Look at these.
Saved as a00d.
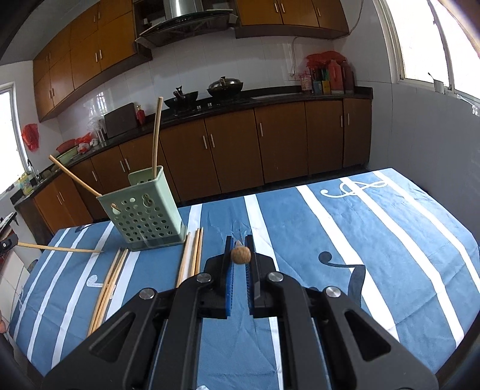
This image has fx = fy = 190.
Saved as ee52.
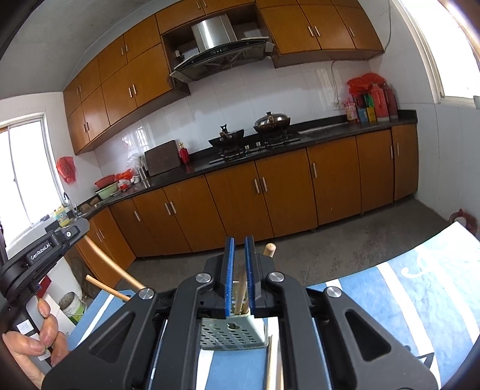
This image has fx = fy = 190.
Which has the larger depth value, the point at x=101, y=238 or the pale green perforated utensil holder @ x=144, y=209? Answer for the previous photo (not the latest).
the point at x=101, y=238
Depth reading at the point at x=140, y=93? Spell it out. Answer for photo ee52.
one hundred thirty-two centimetres
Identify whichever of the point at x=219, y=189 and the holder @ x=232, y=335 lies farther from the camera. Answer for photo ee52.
the point at x=219, y=189
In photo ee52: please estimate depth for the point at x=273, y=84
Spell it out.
one hundred fifty-four centimetres
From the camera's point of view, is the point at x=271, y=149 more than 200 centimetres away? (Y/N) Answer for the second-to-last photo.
N
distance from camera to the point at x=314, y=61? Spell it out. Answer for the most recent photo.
one hundred thirty-four centimetres
